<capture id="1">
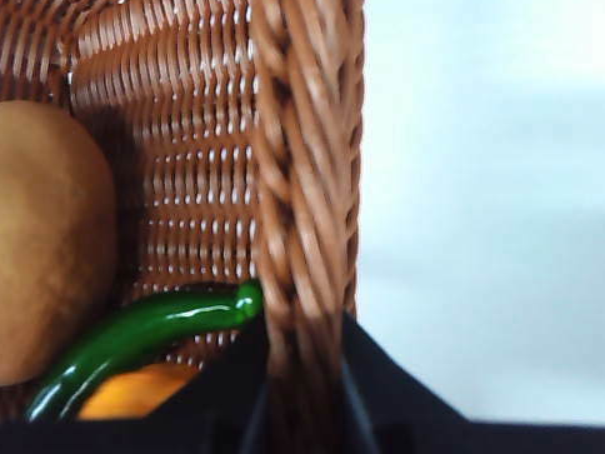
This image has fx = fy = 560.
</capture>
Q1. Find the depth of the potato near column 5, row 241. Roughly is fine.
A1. 176 mm

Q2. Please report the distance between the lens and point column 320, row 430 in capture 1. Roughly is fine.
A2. 101 mm

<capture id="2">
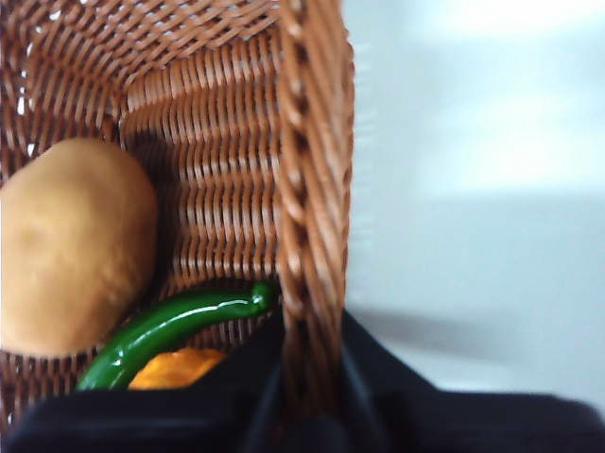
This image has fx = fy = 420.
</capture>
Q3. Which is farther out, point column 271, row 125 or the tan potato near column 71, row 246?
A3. point column 271, row 125

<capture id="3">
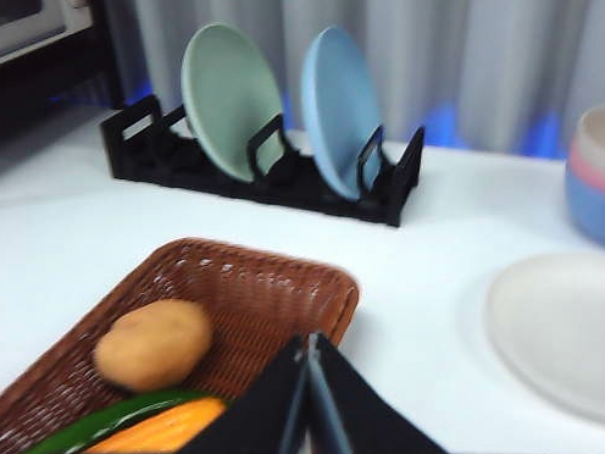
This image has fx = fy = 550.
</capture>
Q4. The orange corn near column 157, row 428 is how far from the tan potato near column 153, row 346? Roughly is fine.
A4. 65 mm

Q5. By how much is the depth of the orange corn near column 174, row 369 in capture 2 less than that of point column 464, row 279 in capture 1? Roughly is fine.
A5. 104 mm

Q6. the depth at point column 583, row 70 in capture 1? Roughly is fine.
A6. 245 mm

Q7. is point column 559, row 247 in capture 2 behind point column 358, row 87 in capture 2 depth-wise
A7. no

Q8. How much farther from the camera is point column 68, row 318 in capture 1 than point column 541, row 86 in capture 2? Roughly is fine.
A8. 40 mm

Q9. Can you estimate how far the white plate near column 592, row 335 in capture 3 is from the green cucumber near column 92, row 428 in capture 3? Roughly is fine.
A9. 409 mm

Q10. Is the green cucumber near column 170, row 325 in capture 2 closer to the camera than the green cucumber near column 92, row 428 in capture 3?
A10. yes

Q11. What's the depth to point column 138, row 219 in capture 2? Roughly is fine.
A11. 177 mm

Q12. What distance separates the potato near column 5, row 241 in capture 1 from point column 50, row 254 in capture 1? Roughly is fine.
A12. 14 mm

